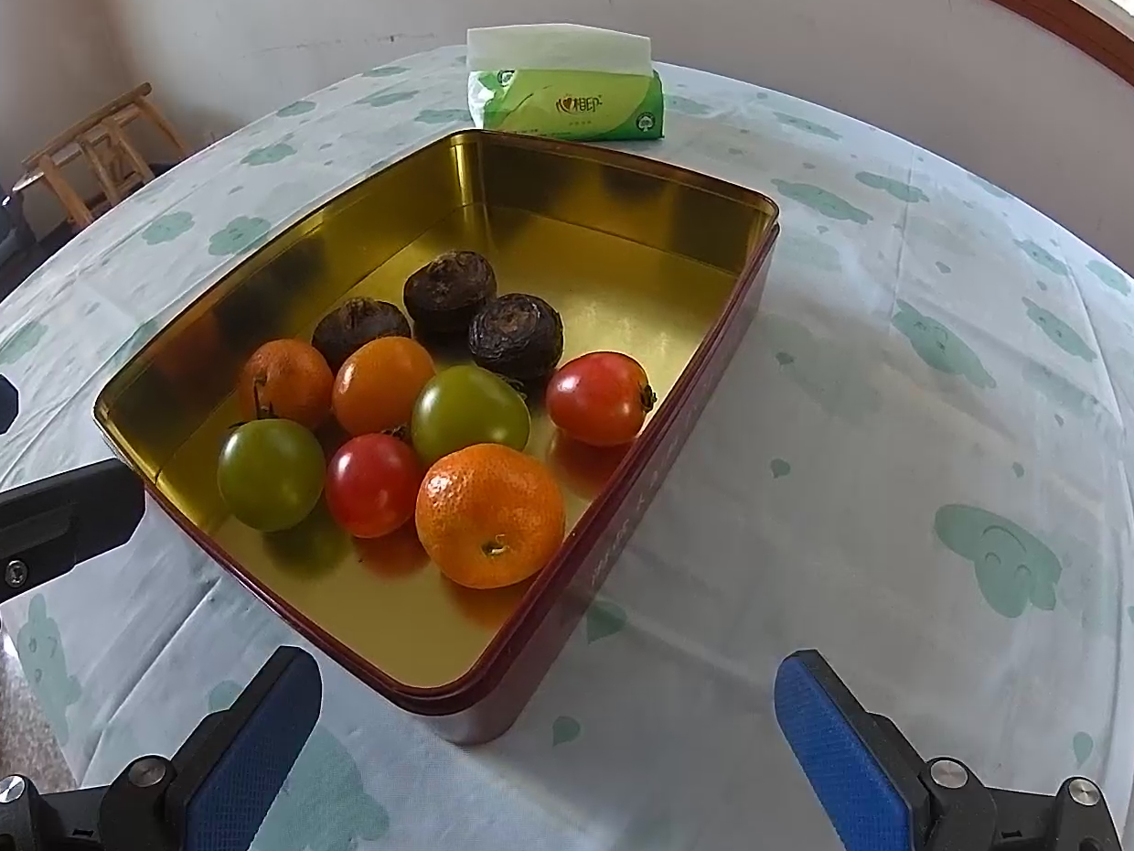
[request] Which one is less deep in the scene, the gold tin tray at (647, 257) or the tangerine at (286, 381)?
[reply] The tangerine is in front.
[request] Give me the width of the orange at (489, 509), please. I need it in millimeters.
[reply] About 39 mm.
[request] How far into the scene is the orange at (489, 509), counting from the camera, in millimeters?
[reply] 141 mm from the camera.
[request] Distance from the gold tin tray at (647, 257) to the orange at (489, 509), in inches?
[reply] The distance is about 7.1 in.
